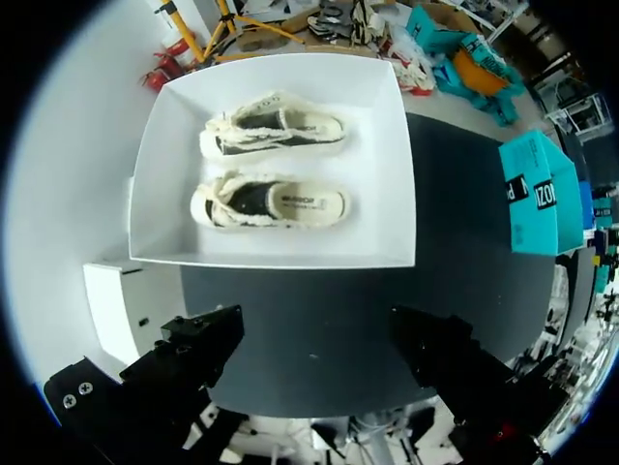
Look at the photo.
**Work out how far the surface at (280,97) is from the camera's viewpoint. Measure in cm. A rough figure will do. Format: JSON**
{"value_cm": 25}

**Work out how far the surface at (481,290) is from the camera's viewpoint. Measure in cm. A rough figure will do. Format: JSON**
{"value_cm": 35}

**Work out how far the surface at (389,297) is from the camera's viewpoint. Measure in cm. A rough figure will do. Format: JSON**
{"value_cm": 35}

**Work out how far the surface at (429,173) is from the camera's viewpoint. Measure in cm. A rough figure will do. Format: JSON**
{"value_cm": 35}

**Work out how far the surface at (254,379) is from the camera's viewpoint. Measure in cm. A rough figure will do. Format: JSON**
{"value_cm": 35}

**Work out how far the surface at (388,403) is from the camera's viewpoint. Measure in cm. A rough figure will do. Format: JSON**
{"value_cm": 35}

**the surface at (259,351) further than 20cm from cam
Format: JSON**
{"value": true}

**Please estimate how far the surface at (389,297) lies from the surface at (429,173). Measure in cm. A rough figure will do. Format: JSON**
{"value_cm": 25}

